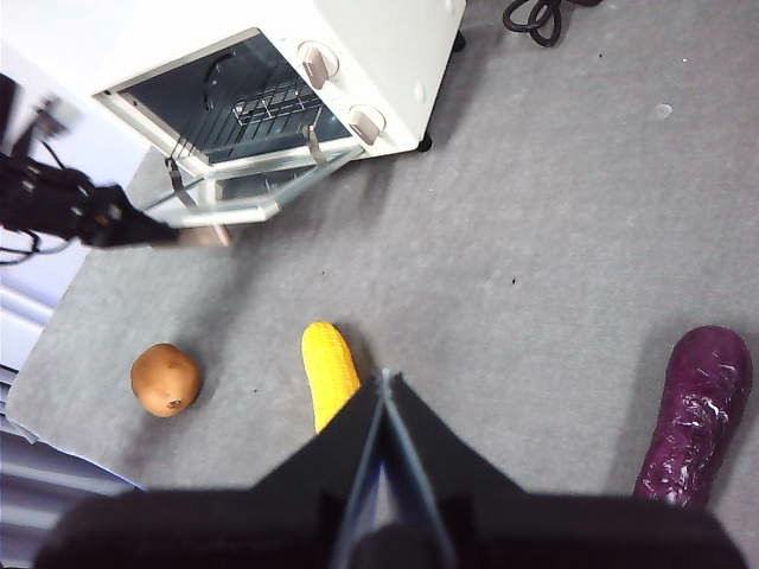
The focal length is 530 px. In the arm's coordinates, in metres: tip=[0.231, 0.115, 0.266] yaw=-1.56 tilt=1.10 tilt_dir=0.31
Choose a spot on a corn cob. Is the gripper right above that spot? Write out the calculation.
Corn cob: at (329, 369)
Going straight down, the gripper lands at: (604, 563)
Offset right in the image ≈ -0.181 m
Offset up in the image ≈ 0.153 m
Image right, in the arm's axes = (cos(yaw), sin(yaw)) = (cos(-1.56), sin(-1.56)) = (0.011, -1.000)
Image up, in the arm's axes = (-sin(yaw), cos(yaw)) = (1.000, 0.011)
Move = offset right × image right + offset up × image up = -0.181 × (0.011, -1.000) + 0.153 × (1.000, 0.011) = (0.151, 0.183) m
New position = tip + move = (0.231, 0.115) + (0.151, 0.183) = (0.382, 0.298) m
Length of the move = √(0.151² + 0.183²) = 0.237 m
Lined up (within 0.02 m)? 0.237 ≥ 0.02, so no
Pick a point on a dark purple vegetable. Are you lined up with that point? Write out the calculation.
Dark purple vegetable: at (694, 416)
Going straight down, the gripper lands at: (604, 563)
Offset right in the image ≈ 0.069 m
Offset up in the image ≈ 0.057 m
Image right, in the arm's axes = (cos(yaw), sin(yaw)) = (cos(-1.56), sin(-1.56)) = (0.011, -1.000)
Image up, in the arm's axes = (-sin(yaw), cos(yaw)) = (1.000, 0.011)
Move = offset right × image right + offset up × image up = 0.069 × (0.011, -1.000) + 0.057 × (1.000, 0.011) = (0.058, -0.068) m
New position = tip + move = (0.231, 0.115) + (0.058, -0.068) = (0.289, 0.047) m
Length of the move = √(0.058² + (-0.068)²) = 0.089 m
Lined up (within 0.02 m)? 0.089 ≥ 0.02, so no
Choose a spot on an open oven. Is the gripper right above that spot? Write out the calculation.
Open oven: at (356, 58)
Going straight down, the gripper lands at: (604, 563)
Offset right in the image ≈ -0.087 m
Offset up in the image ≈ 0.361 m
Image right, in the arm's axes = (cos(yaw), sin(yaw)) = (cos(-1.56), sin(-1.56)) = (0.011, -1.000)
Image up, in the arm's axes = (-sin(yaw), cos(yaw)) = (1.000, 0.011)
Move = offset right × image right + offset up × image up = -0.087 × (0.011, -1.000) + 0.361 × (1.000, 0.011) = (0.360, 0.091) m
New position = tip + move = (0.231, 0.115) + (0.360, 0.091) = (0.591, 0.206) m
Length of the move = √(0.360² + 0.091²) = 0.371 m
Lined up (within 0.02 m)? 0.371 ≥ 0.02, so no
